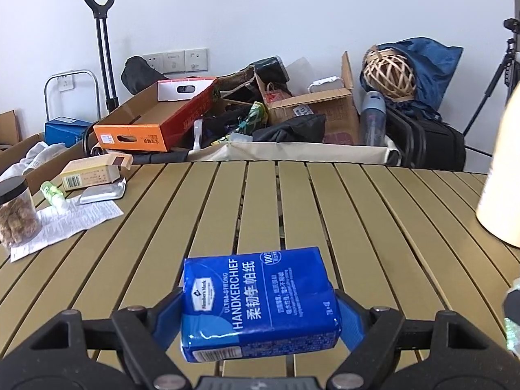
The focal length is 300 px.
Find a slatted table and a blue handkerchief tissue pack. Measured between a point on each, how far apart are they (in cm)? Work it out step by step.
Slatted table: pixel (363, 208), depth ≈ 46.5 cm
Blue handkerchief tissue pack: pixel (260, 303), depth ≈ 13.0 cm
Offset across the image ≈ 17.4 cm
Depth offset = 46.5 − 13.0 = 33.5 cm
Straight-line distance = √(offset across the image² + depth offset²) = √(17.4² + 33.5²) = 37.7 cm
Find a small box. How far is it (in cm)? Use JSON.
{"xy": [92, 172], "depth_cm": 53.7}
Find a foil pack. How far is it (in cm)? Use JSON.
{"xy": [102, 193], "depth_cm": 50.5}
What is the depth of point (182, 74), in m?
1.049
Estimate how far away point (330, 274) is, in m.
0.335
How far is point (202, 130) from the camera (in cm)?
76.3
